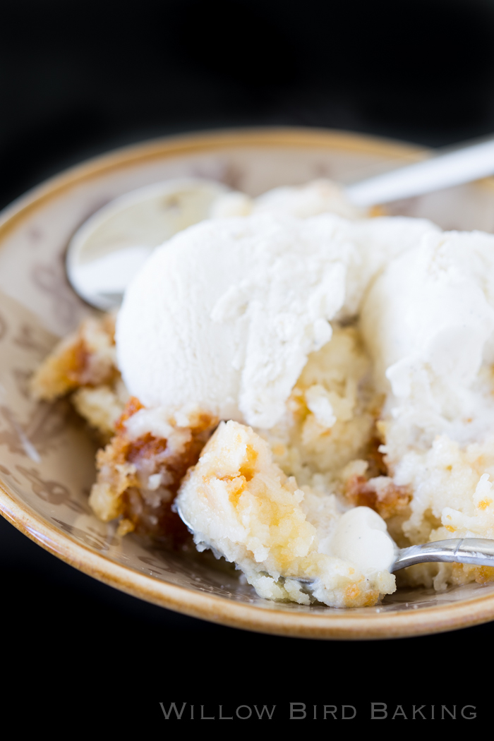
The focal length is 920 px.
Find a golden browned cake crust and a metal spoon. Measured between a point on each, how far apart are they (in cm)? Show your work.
Golden browned cake crust: pixel (147, 474), depth ≈ 21.7 cm
Metal spoon: pixel (133, 234), depth ≈ 29.6 cm
Gap across the image ≈ 6.9 cm
Depth gap = 29.6 - 21.7 = 7.9 cm
Straight-line distance = √(gap across the image² + depth gap²) = √(6.9² + 7.9²) = 10.5 cm
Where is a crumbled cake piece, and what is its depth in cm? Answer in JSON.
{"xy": [281, 526], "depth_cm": 19.7}
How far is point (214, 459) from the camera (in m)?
0.205
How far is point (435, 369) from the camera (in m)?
0.220
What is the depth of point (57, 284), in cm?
28.0
